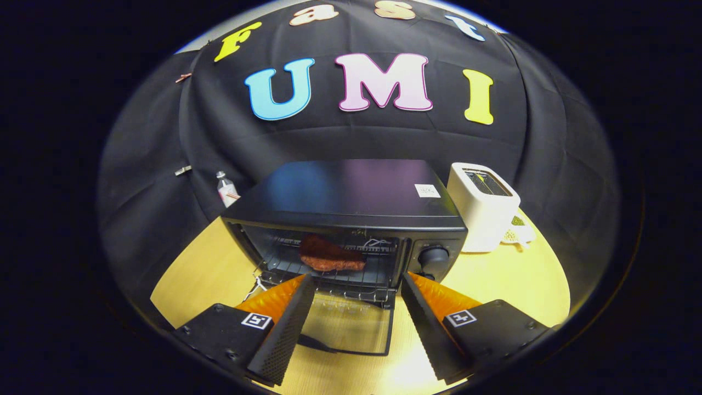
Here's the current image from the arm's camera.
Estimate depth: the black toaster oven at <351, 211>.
194 millimetres
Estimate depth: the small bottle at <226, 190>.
467 millimetres
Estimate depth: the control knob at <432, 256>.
171 millimetres
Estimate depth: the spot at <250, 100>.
547 millimetres
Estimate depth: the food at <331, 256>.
269 millimetres
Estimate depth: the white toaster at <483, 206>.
268 millimetres
